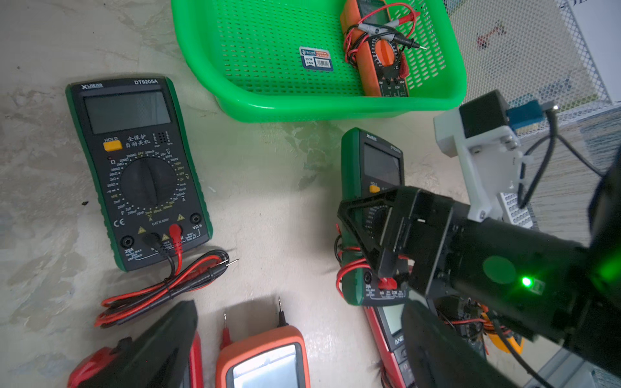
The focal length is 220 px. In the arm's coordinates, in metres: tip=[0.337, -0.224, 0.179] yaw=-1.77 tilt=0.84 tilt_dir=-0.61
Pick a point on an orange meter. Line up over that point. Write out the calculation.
Orange meter: at (266, 360)
Going straight down, the gripper lands at: (242, 278)
Offset right in the image ≈ 0.018 m
Offset up in the image ≈ -0.060 m
Image right, in the arm's axes = (cos(yaw), sin(yaw)) = (cos(-1.77), sin(-1.77)) = (-0.198, -0.980)
Image up, in the arm's axes = (-sin(yaw), cos(yaw)) = (0.980, -0.198)
Move = offset right × image right + offset up × image up = 0.018 × (-0.198, -0.980) + (-0.060) × (0.980, -0.198) = (-0.062, -0.006) m
New position = tip + move = (0.337, -0.224) + (-0.062, -0.006) = (0.275, -0.230) m
Length of the move = √((-0.062)² + (-0.006)²) = 0.062 m
Lined up before moving (within 0.02 m)? 0.062 ≥ 0.02, so no
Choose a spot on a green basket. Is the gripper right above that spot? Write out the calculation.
Green basket: at (240, 39)
Going straight down, the gripper lands at: (242, 278)
Offset right in the image ≈ -0.024 m
Offset up in the image ≈ 0.280 m
Image right, in the arm's axes = (cos(yaw), sin(yaw)) = (cos(-1.77), sin(-1.77)) = (-0.198, -0.980)
Image up, in the arm's axes = (-sin(yaw), cos(yaw)) = (0.980, -0.198)
Move = offset right × image right + offset up × image up = -0.024 × (-0.198, -0.980) + 0.280 × (0.980, -0.198) = (0.279, -0.032) m
New position = tip + move = (0.337, -0.224) + (0.279, -0.032) = (0.616, -0.256) m
Length of the move = √(0.279² + (-0.032)²) = 0.281 m
Lined up (within 0.02 m)? 0.281 ≥ 0.02, so no
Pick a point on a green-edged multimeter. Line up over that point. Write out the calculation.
Green-edged multimeter: at (126, 112)
Going straight down, the gripper lands at: (242, 278)
Offset right in the image ≈ -0.121 m
Offset up in the image ≈ 0.143 m
Image right, in the arm's axes = (cos(yaw), sin(yaw)) = (cos(-1.77), sin(-1.77)) = (-0.198, -0.980)
Image up, in the arm's axes = (-sin(yaw), cos(yaw)) = (0.980, -0.198)
Move = offset right × image right + offset up × image up = -0.121 × (-0.198, -0.980) + 0.143 × (0.980, -0.198) = (0.164, 0.090) m
New position = tip + move = (0.337, -0.224) + (0.164, 0.090) = (0.501, -0.134) m
Length of the move = √(0.164² + 0.090²) = 0.187 m
Lined up before moving (within 0.02 m)? 0.187 ≥ 0.02, so no
